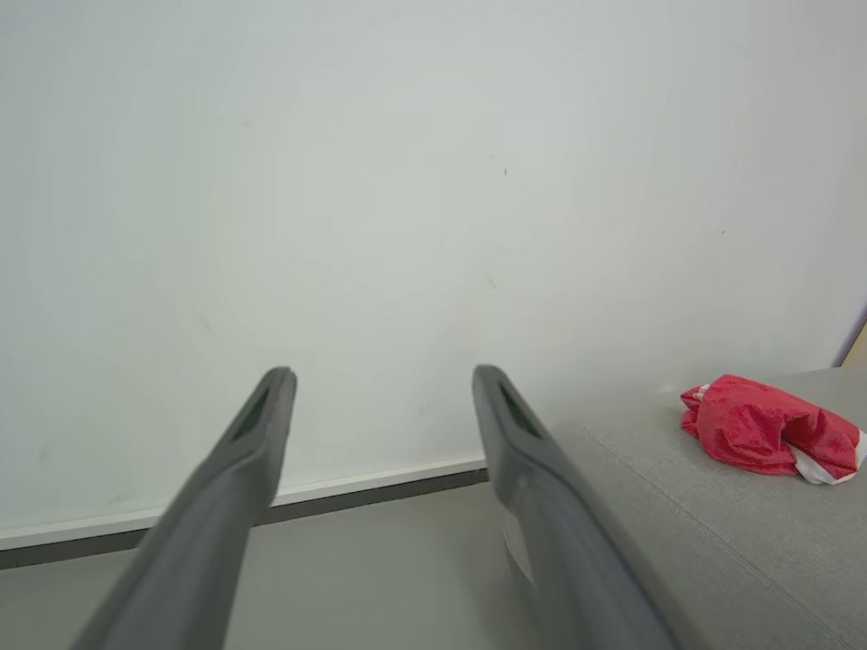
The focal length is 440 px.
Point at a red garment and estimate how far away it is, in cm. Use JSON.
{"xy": [748, 421], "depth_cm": 43.4}
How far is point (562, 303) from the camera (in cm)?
78.2
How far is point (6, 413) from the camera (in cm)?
53.2
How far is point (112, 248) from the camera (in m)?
0.50
